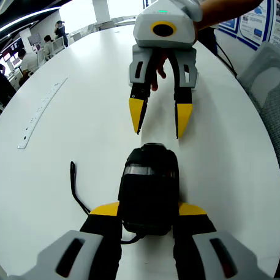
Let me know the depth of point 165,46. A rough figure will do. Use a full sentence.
The z-distance from the camera to point 165,46 is 14 centimeters.
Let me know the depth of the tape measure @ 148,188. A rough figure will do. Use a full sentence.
The z-distance from the camera to the tape measure @ 148,188 is 9 centimeters.
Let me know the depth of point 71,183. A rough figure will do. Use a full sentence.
The z-distance from the camera to point 71,183 is 18 centimeters.
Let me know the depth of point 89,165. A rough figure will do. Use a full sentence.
The z-distance from the camera to point 89,165 is 20 centimeters.
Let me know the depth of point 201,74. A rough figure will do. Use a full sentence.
The z-distance from the camera to point 201,74 is 31 centimeters.
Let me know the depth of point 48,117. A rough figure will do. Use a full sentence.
The z-distance from the camera to point 48,117 is 30 centimeters.
